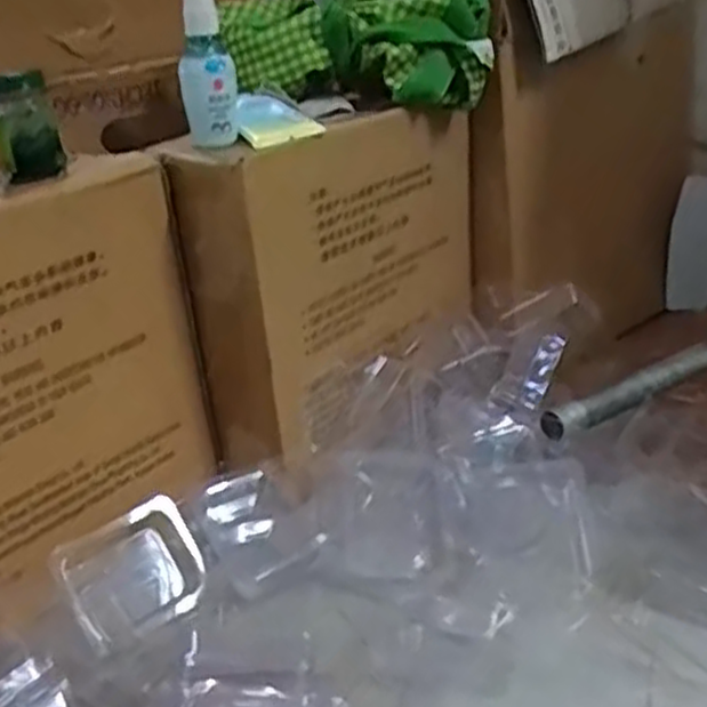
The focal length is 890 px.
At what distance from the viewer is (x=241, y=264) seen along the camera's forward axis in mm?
617

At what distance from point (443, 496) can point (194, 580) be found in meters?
0.181

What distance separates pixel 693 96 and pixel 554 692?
0.724m

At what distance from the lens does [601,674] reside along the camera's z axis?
0.508m

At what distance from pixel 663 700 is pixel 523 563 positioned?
0.132m

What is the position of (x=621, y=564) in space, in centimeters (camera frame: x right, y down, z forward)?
(17.6, 13.9, 59.6)

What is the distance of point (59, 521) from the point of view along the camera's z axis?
600mm

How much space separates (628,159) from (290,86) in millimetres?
398

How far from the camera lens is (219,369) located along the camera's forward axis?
681 millimetres

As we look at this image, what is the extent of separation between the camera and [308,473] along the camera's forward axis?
26.36 inches

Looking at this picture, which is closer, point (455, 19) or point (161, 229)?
point (161, 229)

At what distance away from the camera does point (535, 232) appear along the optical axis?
2.754 feet

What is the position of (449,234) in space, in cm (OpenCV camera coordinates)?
(8.4, -10.5, 78.7)

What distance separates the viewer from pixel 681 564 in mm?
593

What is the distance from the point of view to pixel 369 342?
0.729 m

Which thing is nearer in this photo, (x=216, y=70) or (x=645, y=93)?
(x=216, y=70)

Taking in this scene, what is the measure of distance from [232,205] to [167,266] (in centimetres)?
6.7

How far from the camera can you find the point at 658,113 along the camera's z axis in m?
0.941

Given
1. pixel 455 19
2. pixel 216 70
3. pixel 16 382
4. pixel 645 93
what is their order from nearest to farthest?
pixel 16 382 → pixel 216 70 → pixel 455 19 → pixel 645 93

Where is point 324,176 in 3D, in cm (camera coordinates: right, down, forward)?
(-2.1, -12.9, 64.8)

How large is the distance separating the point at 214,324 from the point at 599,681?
1.157ft

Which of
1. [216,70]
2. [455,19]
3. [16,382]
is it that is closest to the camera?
[16,382]

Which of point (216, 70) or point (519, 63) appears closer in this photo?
point (216, 70)
